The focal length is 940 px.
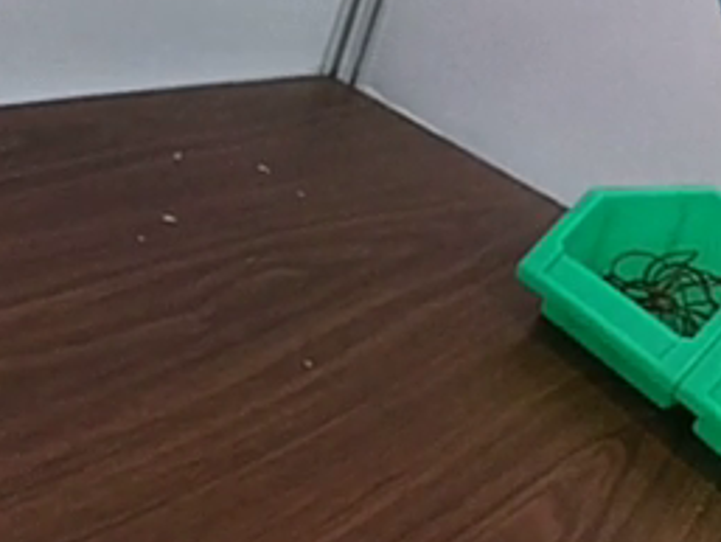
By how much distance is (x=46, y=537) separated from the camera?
30.1 cm

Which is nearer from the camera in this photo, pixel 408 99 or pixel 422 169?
pixel 422 169

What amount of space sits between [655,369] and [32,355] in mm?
301

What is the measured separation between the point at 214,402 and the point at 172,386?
0.02 meters

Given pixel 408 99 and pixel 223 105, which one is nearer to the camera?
pixel 223 105

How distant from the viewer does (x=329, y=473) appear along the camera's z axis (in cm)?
37.7

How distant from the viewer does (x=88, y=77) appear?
66.6 centimetres

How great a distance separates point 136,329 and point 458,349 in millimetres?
169

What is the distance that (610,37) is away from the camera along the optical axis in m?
0.74

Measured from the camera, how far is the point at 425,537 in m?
0.36

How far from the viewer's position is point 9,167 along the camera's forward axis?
0.52 meters

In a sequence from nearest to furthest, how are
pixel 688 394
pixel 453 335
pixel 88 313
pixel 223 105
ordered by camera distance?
1. pixel 88 313
2. pixel 688 394
3. pixel 453 335
4. pixel 223 105

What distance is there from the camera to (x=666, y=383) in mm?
461

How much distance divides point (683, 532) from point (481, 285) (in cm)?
21.2

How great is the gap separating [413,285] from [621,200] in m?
0.13

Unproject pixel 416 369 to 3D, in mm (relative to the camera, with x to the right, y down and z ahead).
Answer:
(28, 49, 465)

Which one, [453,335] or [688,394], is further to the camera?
[453,335]

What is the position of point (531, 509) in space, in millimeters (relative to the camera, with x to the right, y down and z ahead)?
(72, 102, 391)

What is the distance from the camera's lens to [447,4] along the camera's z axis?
824 millimetres

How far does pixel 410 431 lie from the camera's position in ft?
1.37

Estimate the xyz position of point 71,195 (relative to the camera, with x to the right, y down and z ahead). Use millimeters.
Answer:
(-162, -41, 513)

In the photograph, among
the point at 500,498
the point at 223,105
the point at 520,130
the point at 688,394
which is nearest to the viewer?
the point at 500,498

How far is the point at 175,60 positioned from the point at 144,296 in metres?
0.33
